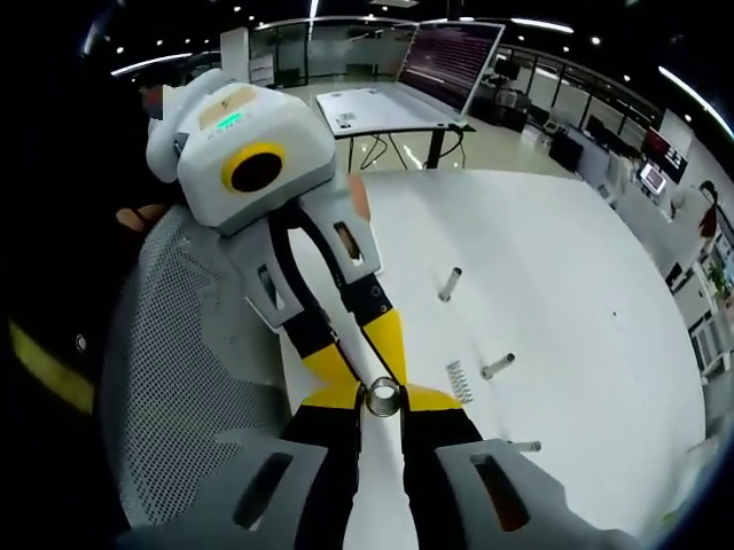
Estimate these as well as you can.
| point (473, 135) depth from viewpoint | 299.1 cm |
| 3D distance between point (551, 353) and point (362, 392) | 31.0 cm |
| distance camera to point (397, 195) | 46.0 cm |
